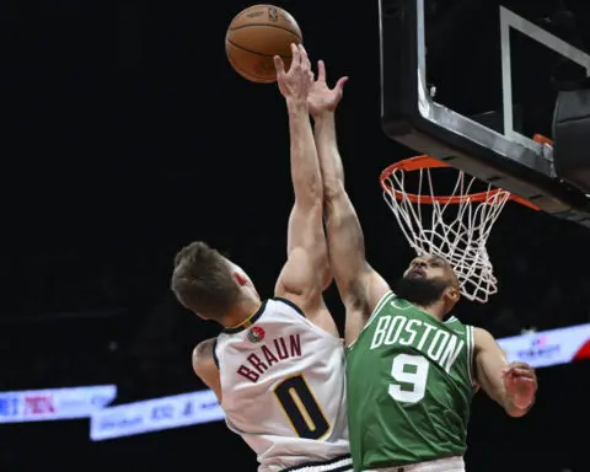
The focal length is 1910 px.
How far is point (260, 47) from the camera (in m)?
6.739
